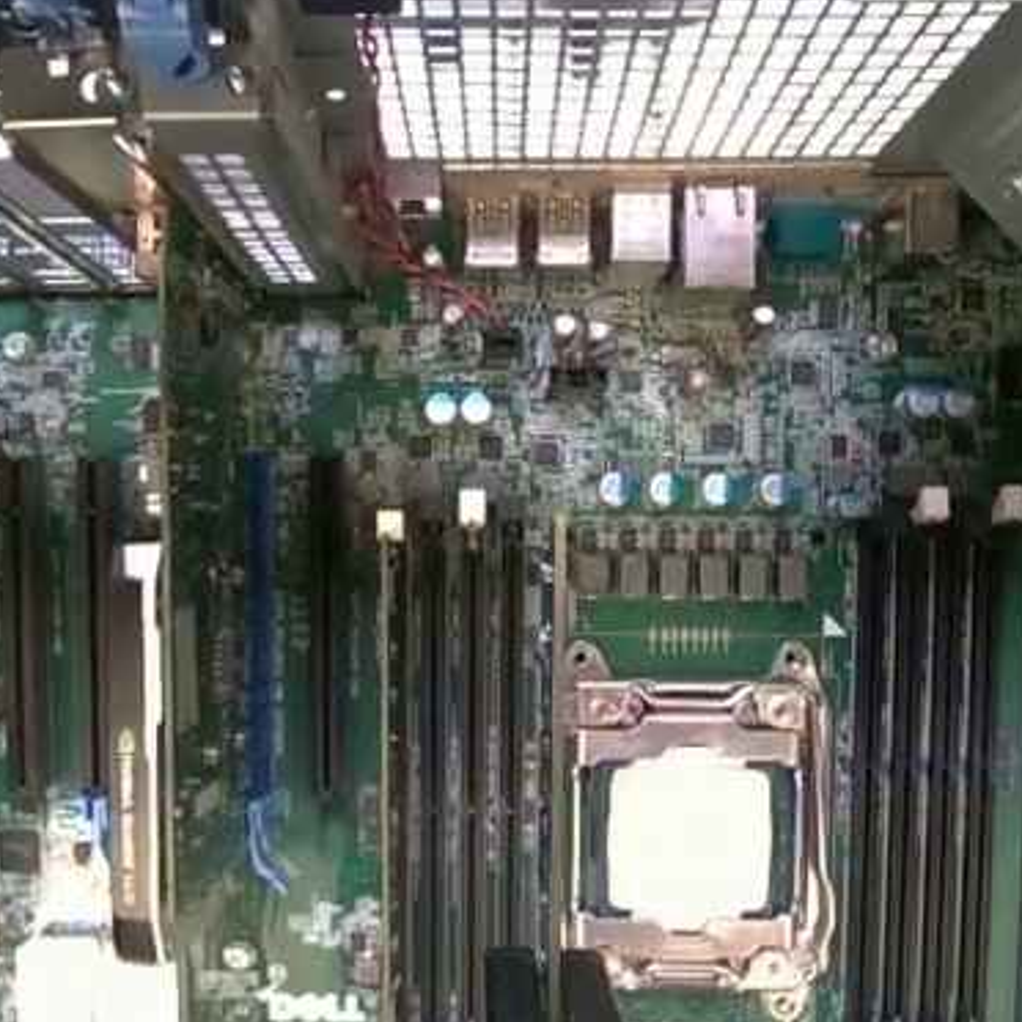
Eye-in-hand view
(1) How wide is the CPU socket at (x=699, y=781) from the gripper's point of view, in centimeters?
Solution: My estimate is 6.7 centimeters.
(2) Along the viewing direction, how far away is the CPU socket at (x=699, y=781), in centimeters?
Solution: Estimated at 28.3 centimeters.
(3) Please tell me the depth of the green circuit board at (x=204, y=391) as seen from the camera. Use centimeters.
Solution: The green circuit board at (x=204, y=391) sits about 23.9 centimeters away.
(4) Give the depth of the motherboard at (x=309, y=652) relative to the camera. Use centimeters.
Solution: Roughly 29.1 centimeters.
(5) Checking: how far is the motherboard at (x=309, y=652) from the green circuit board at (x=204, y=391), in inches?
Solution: Straight line: 3.1 inches.
